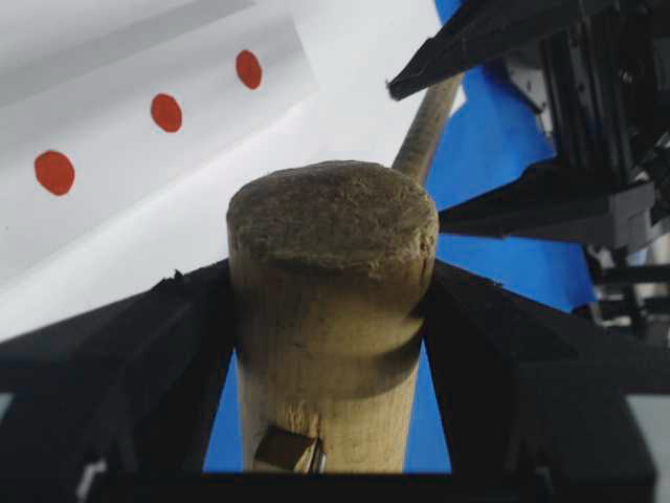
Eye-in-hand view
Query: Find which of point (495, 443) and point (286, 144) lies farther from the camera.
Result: Measured from the camera, the farther of point (495, 443) and point (286, 144) is point (286, 144).
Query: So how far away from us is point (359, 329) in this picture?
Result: Along the camera's viewing axis, point (359, 329) is 12.2 centimetres out.
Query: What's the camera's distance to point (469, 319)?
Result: The camera depth at point (469, 319) is 11.7 centimetres.
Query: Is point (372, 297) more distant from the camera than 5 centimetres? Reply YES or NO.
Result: YES.
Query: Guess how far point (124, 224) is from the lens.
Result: Seen from the camera, point (124, 224) lies at a depth of 30.2 centimetres.
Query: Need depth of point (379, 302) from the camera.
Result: Seen from the camera, point (379, 302) lies at a depth of 12.0 centimetres.
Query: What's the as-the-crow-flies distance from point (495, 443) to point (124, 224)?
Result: From point (495, 443) to point (124, 224) it is 23.6 centimetres.
